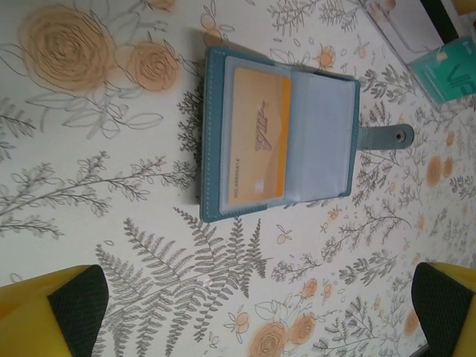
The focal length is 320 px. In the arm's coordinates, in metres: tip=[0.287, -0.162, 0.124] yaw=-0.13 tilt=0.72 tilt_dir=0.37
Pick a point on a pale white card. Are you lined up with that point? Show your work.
Pale white card: at (404, 12)
Where the gripper would land if lowered straight down: (140, 205)
Gap right in the picture ~ 0.226 m
Gap up in the picture ~ 0.139 m
Picture right, in the arm's axes = (cos(yaw), sin(yaw)) = (cos(-0.13), sin(-0.13)) = (0.992, -0.130)
Picture up, in the arm's axes = (-sin(yaw), cos(yaw)) = (0.130, 0.992)
Move = gap right * picture right + gap up * picture up = 0.226 * (0.992, -0.130) + 0.139 * (0.130, 0.992) = (0.242, 0.109) m
Goal = tip + move = (0.287, -0.162) + (0.242, 0.109) = (0.529, -0.053) m
Length of the move = sqrt(0.242**2 + 0.109**2) = 0.265 m
Lined up (within 0.02 m)? 0.265 >= 0.02, so no
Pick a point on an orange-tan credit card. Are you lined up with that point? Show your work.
Orange-tan credit card: at (258, 134)
Where the gripper would land if lowered straight down: (140, 205)
Gap right in the picture ~ 0.075 m
Gap up in the picture ~ 0.038 m
Picture right, in the arm's axes = (cos(yaw), sin(yaw)) = (cos(-0.13), sin(-0.13)) = (0.992, -0.130)
Picture up, in the arm's axes = (-sin(yaw), cos(yaw)) = (0.130, 0.992)
Move = gap right * picture right + gap up * picture up = 0.075 * (0.992, -0.130) + 0.038 * (0.130, 0.992) = (0.079, 0.028) m
Goal = tip + move = (0.287, -0.162) + (0.079, 0.028) = (0.366, -0.134) m
Length of the move = sqrt(0.079**2 + 0.028**2) = 0.084 m
Lined up (within 0.02 m)? 0.084 >= 0.02, so no
